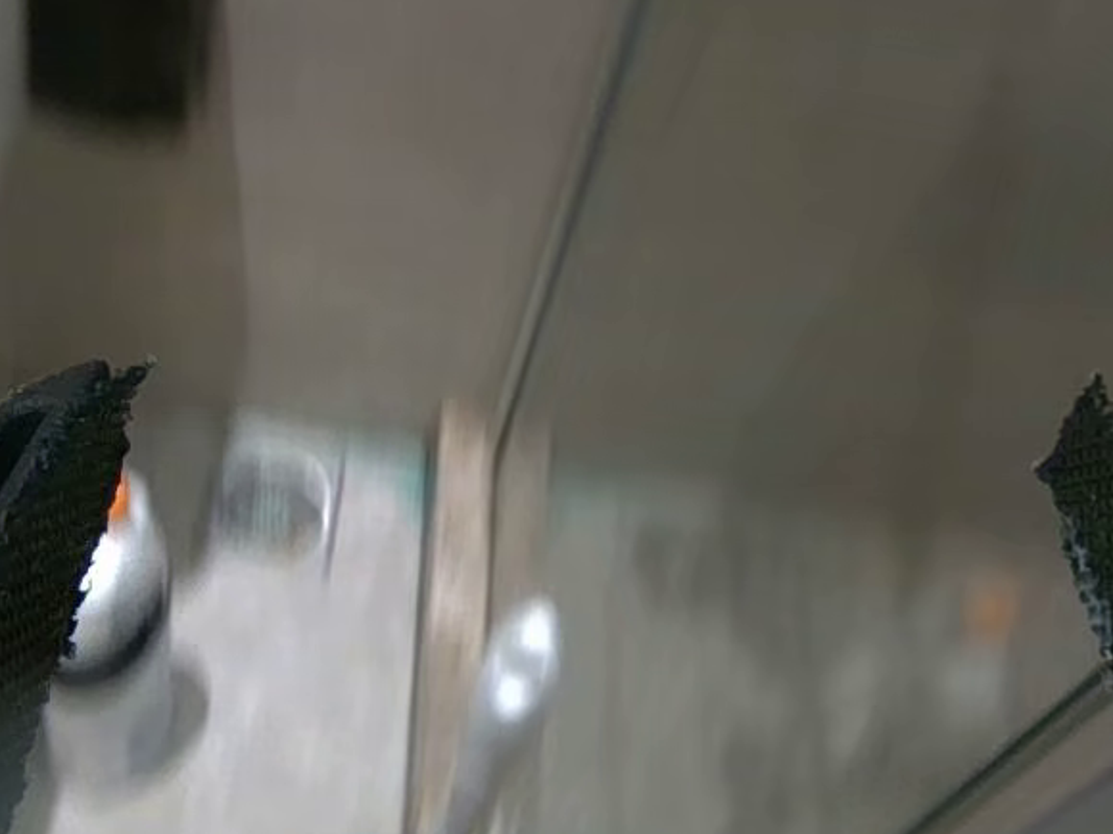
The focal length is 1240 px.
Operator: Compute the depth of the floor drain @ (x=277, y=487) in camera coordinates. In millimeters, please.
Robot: 948 millimeters.
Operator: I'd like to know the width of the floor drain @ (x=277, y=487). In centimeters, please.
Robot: 8.2 centimeters.
